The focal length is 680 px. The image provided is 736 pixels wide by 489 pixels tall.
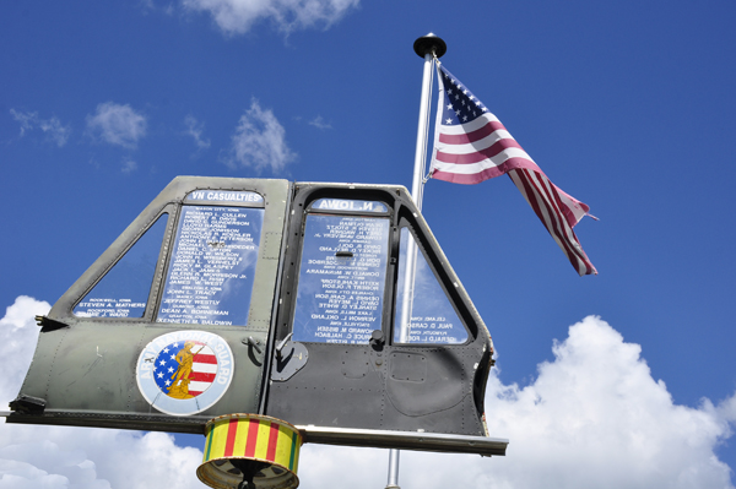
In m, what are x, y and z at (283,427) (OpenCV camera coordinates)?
(-0.81, 1.75, 6.48)

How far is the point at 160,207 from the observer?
8.09m

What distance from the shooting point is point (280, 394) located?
704cm

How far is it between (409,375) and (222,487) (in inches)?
86.4

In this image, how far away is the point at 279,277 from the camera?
7570 millimetres

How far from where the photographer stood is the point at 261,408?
6867 millimetres

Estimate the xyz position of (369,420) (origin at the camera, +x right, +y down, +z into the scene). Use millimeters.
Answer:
(19, 1799, 6883)

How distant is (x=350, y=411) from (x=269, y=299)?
4.90ft

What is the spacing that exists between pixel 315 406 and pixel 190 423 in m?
1.27

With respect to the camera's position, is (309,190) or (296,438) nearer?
(296,438)

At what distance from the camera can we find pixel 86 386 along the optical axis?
698 centimetres

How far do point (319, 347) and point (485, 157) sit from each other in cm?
570

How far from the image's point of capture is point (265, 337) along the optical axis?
7.17 meters

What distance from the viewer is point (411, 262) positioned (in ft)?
25.5

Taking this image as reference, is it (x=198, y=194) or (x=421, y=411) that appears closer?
(x=421, y=411)

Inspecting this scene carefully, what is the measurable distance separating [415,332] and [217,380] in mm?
2181

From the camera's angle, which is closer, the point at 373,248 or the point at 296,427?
the point at 296,427

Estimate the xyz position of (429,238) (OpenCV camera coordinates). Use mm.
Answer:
(713, -71, 7781)

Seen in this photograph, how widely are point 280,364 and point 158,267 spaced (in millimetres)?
1810

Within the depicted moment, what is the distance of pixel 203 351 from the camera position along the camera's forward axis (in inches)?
279

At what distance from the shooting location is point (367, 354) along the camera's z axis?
725 centimetres
